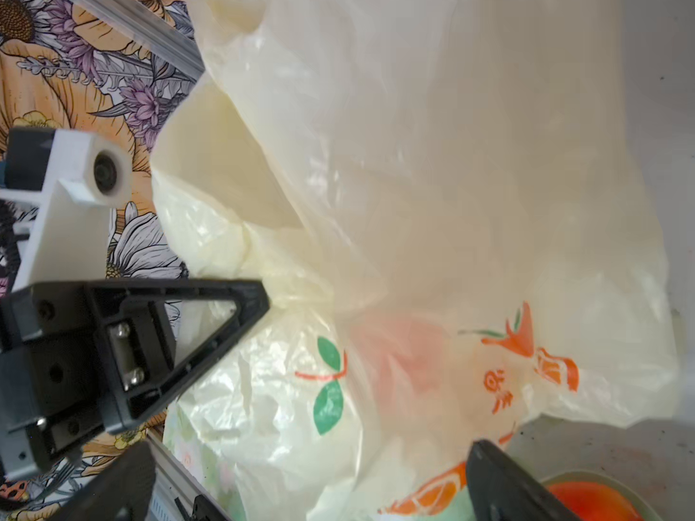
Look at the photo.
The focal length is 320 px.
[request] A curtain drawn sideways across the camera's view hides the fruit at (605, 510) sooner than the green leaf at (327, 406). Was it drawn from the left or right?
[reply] right
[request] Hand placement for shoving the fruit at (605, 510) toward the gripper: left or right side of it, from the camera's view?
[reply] right
